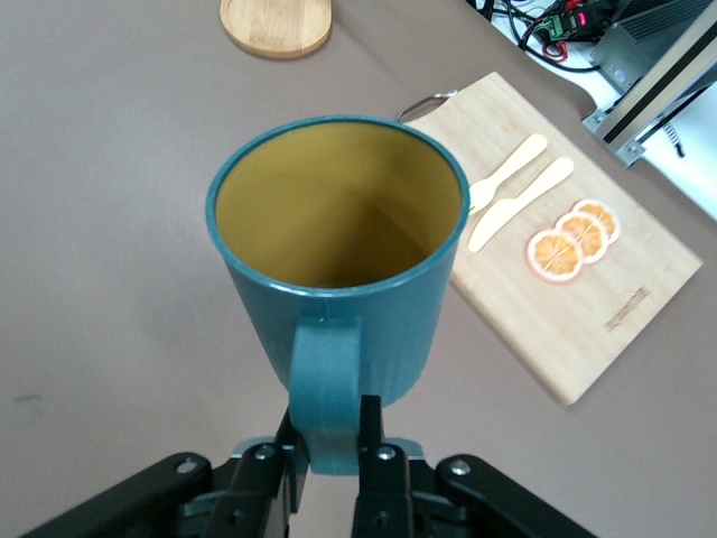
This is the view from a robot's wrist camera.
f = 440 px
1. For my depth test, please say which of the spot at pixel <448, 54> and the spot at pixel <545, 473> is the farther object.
the spot at pixel <448, 54>
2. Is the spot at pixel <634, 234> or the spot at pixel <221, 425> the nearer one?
the spot at pixel <221, 425>
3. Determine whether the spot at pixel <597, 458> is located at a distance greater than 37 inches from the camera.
nope
